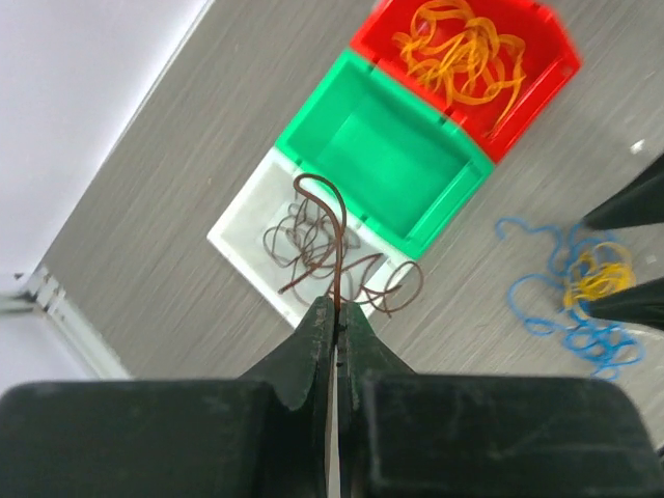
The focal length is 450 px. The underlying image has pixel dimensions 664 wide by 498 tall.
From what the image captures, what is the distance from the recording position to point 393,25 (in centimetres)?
44.9

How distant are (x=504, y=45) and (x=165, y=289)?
1.609ft

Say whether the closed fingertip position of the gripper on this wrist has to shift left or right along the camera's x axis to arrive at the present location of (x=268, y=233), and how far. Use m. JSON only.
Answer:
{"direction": "left", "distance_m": 0.077}

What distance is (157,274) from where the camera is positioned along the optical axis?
0.60 m

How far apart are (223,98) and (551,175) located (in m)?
0.40

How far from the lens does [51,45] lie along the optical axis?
503 millimetres

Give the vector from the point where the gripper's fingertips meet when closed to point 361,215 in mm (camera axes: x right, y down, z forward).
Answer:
(27, -50, 272)

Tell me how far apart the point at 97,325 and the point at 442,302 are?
47.5 centimetres

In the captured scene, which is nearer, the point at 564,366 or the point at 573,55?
the point at 573,55

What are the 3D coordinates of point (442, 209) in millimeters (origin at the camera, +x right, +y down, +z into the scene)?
(108, -39, 434)

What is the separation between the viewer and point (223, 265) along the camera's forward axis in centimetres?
56.2

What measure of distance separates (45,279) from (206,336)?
0.30 m

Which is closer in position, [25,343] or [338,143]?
[338,143]

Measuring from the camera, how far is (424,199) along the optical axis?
1.568 ft

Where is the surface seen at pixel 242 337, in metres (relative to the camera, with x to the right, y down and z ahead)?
(-0.109, 0.108, 0.549)

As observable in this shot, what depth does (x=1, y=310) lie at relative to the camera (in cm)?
66.4

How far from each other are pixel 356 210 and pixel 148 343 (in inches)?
14.03

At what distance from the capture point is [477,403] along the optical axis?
0.109 feet

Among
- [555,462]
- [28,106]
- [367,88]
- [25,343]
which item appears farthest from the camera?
[25,343]

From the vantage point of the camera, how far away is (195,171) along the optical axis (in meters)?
0.58

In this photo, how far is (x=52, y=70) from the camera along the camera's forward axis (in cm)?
52.1

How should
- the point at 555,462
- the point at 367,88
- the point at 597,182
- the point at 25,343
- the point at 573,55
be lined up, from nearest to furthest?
1. the point at 555,462
2. the point at 573,55
3. the point at 597,182
4. the point at 367,88
5. the point at 25,343

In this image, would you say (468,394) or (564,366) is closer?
(468,394)

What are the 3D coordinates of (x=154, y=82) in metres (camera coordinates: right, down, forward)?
(-0.242, -0.227, 0.614)

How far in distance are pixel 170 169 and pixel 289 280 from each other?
23.4 centimetres

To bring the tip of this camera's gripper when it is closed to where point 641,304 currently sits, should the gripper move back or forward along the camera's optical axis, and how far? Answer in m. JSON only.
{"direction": "forward", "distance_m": 0.100}

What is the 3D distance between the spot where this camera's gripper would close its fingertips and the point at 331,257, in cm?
35.9
